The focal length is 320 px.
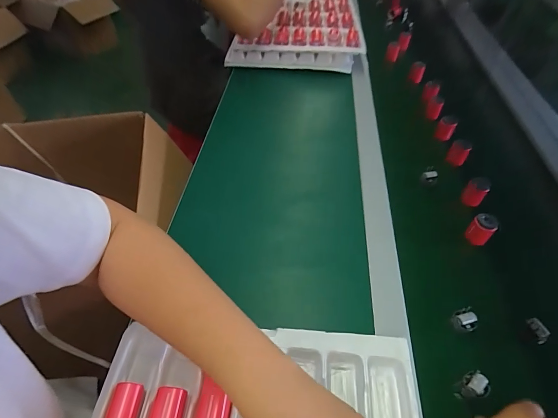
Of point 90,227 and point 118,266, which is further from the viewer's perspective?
point 118,266

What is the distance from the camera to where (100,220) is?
282 mm

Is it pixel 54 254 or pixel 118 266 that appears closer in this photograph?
pixel 54 254

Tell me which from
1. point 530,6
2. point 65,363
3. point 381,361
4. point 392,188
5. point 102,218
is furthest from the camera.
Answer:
point 530,6

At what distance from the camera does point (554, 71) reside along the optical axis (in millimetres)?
1216

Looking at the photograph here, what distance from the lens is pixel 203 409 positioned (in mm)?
304

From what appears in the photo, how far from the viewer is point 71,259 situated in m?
0.26

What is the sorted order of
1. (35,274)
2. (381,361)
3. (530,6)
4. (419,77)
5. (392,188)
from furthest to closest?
(530,6), (419,77), (392,188), (381,361), (35,274)

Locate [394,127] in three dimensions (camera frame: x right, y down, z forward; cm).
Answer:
(26.2, -18.4, 74.7)

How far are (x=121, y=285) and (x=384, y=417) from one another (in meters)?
0.30

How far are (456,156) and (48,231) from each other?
2.008 ft

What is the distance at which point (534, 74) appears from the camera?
4.460ft

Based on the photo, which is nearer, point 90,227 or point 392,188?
point 90,227

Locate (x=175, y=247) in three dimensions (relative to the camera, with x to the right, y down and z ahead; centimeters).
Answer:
(-10.4, 3.9, 32.1)

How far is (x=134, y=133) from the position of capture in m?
0.68

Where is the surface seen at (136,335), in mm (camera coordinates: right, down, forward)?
(-165, 146, 367)

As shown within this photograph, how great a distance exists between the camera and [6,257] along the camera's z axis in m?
0.23

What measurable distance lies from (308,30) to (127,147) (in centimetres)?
52.8

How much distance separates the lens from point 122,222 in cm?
30.5

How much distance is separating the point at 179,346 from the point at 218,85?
0.93m

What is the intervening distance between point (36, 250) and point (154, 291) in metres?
0.10

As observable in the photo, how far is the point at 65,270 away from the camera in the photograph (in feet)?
0.87
